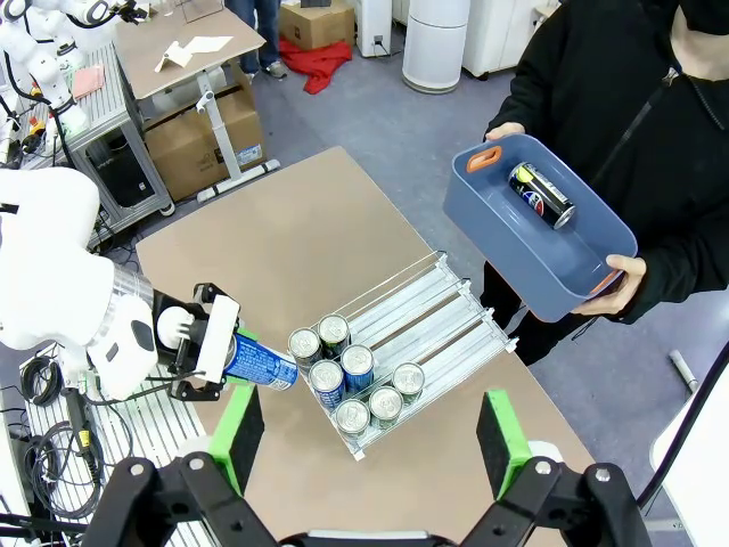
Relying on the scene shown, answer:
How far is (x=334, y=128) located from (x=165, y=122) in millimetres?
987

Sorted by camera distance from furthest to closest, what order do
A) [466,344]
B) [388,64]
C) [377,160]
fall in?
[388,64], [377,160], [466,344]

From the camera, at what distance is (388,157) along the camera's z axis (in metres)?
2.22

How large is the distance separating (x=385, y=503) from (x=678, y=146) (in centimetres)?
75.9

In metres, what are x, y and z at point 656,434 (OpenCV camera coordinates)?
(1.421, 0.728, 1.513)

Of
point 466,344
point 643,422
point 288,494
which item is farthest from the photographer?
point 643,422

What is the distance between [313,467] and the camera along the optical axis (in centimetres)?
67.8

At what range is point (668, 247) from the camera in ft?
1.77

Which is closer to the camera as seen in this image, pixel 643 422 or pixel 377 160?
pixel 643 422

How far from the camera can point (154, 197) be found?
1.87 meters

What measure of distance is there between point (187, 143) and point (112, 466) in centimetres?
157.2

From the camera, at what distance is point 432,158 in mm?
2223

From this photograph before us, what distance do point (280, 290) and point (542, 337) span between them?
28.89 inches

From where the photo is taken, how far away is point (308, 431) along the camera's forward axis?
2.325ft

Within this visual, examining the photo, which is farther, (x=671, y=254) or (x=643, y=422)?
(x=643, y=422)

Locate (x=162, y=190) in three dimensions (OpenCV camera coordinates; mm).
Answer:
(-1003, -466, 1856)

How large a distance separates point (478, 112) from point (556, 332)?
1.89 meters

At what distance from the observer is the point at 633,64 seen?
461mm

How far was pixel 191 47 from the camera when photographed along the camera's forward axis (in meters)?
1.49

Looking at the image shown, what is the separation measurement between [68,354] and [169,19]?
1864mm

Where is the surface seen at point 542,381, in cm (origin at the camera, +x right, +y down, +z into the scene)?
(80.5, 43.5, 167.0)

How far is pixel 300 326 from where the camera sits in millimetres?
808

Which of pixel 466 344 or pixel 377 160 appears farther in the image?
pixel 377 160
